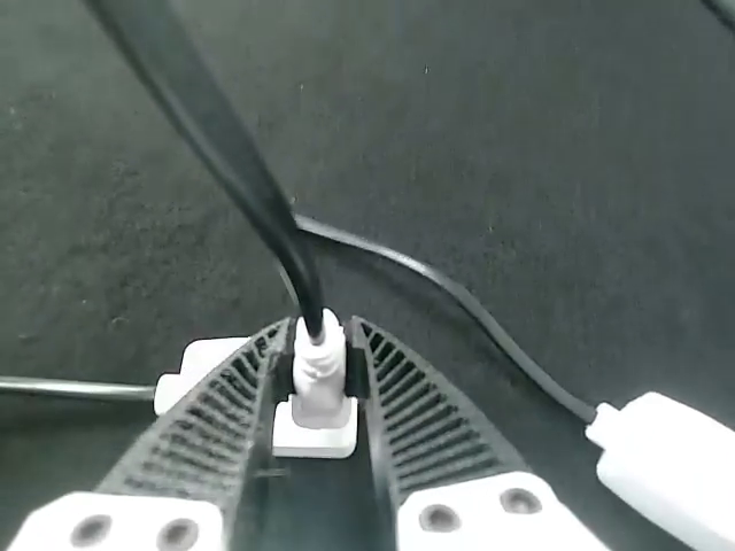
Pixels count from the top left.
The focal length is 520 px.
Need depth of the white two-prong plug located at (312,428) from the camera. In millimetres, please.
130 millimetres.
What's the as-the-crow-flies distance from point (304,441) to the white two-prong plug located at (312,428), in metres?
0.007 metres.
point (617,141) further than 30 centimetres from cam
No.
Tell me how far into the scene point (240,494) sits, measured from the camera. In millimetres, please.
79 millimetres.
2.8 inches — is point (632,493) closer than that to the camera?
No.
